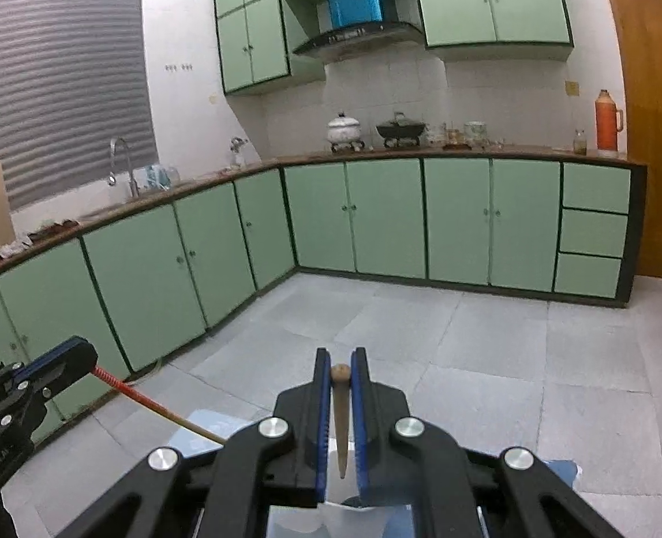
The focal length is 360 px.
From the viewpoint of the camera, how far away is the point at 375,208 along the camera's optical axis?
2019mm

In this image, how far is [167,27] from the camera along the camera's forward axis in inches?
72.31

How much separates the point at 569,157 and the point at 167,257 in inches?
78.04

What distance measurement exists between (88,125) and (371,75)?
1.87 meters

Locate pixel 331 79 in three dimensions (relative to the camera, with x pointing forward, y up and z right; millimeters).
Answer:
(2362, 1405, -2)

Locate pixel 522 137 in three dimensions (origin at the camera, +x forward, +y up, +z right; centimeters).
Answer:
(185.7, 82.3, 117.8)

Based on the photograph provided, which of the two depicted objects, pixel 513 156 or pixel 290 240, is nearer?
pixel 513 156

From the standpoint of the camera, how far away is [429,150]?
175.1 cm

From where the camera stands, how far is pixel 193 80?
2133 millimetres

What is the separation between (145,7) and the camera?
1.64 metres

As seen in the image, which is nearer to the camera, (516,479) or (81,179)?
(516,479)

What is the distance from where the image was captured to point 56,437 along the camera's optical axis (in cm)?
109.2

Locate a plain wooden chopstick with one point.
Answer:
(340,415)

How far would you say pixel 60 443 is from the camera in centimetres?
106.5

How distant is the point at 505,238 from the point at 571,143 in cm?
82.7

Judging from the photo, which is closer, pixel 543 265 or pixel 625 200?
pixel 625 200

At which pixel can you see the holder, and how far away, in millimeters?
[356, 528], 296 millimeters

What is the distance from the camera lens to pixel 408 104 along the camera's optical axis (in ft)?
7.09

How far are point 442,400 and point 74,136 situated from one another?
2.25 meters
